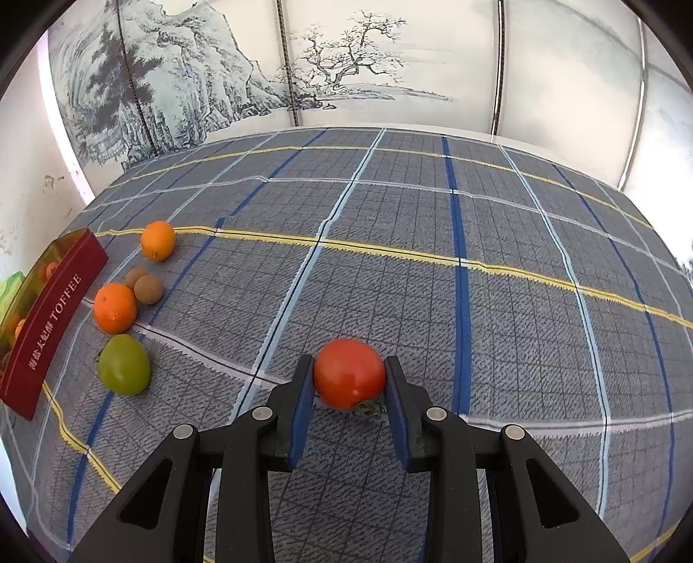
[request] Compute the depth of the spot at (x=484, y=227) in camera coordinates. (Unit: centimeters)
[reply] Looks like 20.1 cm.
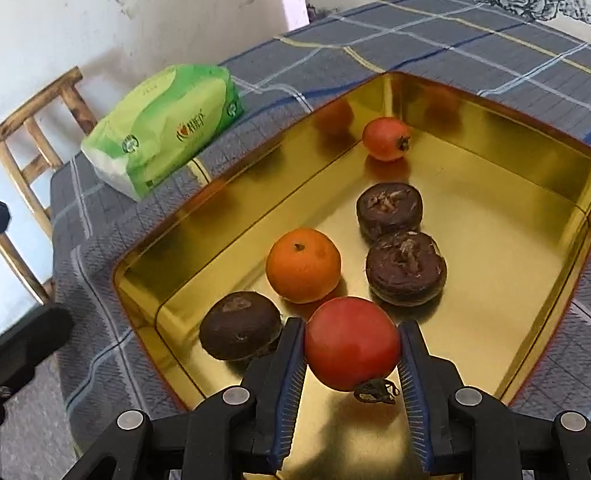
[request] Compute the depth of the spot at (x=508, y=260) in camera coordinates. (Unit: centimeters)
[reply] Looks like 17.6 cm.
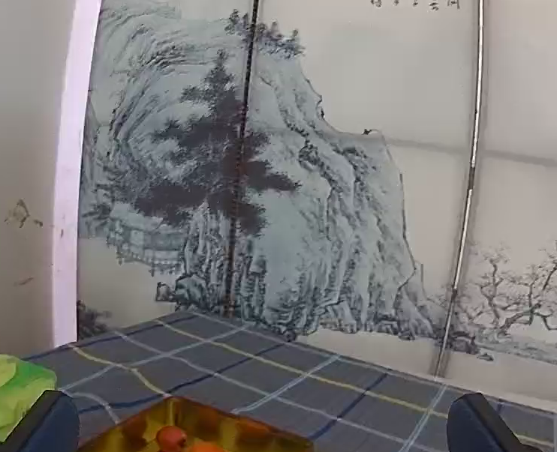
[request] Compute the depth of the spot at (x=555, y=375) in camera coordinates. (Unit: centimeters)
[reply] Looks like 76.9 cm.
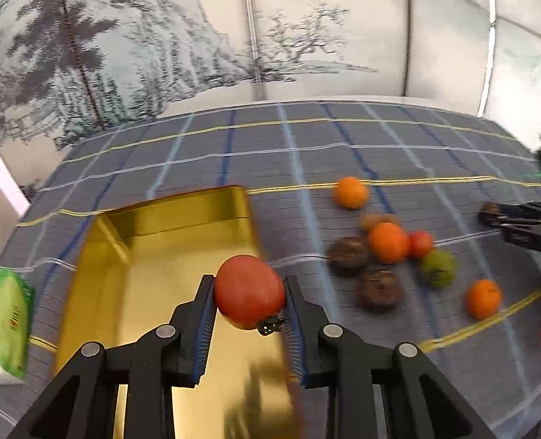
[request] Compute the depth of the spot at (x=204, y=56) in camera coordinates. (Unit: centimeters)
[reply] Looks like 58.0 cm.
